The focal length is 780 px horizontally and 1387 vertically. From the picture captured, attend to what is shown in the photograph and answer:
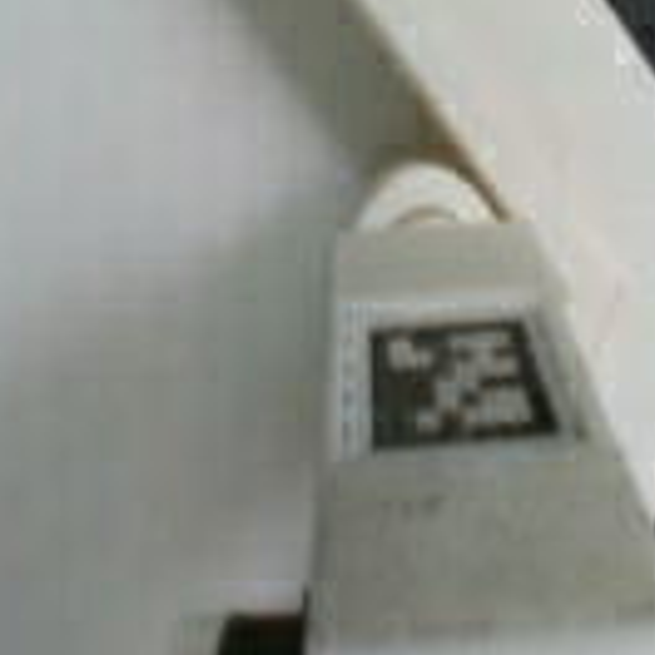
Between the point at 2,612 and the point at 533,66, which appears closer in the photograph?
the point at 533,66

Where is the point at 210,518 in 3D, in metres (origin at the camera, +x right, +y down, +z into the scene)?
(-0.024, 0.022, 0.167)

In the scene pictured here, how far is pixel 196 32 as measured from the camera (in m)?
0.158

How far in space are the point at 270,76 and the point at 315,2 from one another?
12 mm

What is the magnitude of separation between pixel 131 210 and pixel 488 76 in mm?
74

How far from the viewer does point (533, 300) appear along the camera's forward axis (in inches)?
3.85

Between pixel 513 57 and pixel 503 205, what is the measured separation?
0.015 m

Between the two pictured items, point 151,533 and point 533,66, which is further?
point 151,533

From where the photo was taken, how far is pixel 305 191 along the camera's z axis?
0.161 metres

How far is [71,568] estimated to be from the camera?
0.169 metres

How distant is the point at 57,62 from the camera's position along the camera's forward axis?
0.160m

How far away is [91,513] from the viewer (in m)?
0.168

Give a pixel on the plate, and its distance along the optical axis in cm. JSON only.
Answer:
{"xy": [86, 255], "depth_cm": 16.3}

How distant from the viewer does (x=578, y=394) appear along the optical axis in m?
0.085

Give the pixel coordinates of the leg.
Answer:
[468, 404]

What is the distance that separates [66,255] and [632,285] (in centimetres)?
10.9

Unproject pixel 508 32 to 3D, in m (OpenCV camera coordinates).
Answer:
(0.031, -0.029, 0.131)

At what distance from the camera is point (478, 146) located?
0.437ft
